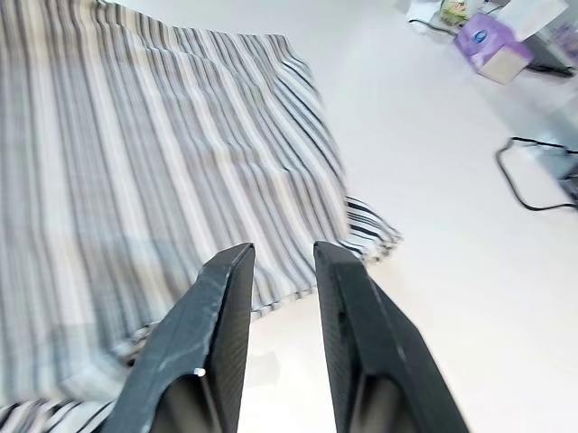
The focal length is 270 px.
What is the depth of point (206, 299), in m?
0.066
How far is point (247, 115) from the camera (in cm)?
26.9
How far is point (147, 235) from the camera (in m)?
0.179
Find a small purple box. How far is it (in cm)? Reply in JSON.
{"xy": [492, 41], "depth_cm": 51.9}
